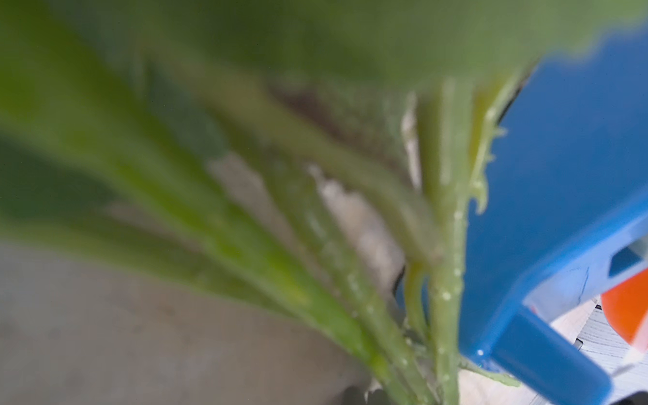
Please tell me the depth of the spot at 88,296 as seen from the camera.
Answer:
The depth of the spot at 88,296 is 46 mm.
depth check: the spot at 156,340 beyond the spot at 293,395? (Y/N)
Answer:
N.
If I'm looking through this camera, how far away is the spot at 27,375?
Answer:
From the viewpoint of this photo, the spot at 27,375 is 44 mm away.
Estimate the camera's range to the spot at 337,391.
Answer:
Along the camera's viewing axis, the spot at 337,391 is 85 mm out.
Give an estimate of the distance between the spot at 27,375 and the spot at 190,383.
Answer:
The estimated distance from the spot at 190,383 to the spot at 27,375 is 22 mm.
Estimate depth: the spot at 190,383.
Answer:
The spot at 190,383 sits 58 mm from the camera.
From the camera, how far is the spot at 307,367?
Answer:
The spot at 307,367 appears at a camera distance of 72 mm.
